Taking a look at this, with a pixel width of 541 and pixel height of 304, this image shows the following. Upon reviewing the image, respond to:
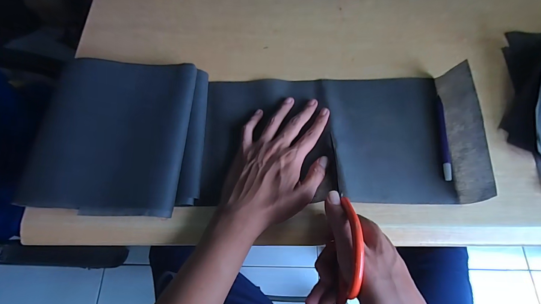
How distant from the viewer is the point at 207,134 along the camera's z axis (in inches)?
15.49

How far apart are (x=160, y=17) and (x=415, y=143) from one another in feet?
1.562

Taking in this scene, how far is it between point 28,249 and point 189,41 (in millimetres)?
710

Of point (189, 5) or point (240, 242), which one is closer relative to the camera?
point (240, 242)

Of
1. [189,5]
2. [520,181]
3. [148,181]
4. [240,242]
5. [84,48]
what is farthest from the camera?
[189,5]

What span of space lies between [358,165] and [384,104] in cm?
11.5

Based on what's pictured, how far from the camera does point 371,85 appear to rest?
1.435 feet

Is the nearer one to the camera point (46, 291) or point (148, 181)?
point (148, 181)

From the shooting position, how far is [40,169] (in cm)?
33.6

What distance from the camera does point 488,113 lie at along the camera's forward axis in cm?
42.2

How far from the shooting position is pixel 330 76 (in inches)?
17.52

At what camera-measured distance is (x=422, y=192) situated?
37.7 cm

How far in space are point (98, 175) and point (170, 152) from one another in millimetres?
90

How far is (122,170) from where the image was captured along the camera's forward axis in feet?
1.131

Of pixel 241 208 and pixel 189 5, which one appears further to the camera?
pixel 189 5

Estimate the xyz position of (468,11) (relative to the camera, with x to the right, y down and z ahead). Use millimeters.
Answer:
(360, -257, 496)

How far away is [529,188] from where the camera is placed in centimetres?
38.2

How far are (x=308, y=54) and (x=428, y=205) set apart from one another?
0.294m

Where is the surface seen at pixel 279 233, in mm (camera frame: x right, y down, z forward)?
(12, 105, 351)

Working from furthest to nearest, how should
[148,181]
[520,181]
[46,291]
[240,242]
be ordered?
[46,291], [520,181], [148,181], [240,242]

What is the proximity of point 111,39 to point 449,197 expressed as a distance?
575mm

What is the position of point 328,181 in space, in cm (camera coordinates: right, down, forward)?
(7.7, 3.9, 36.0)

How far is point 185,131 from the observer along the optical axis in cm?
37.4
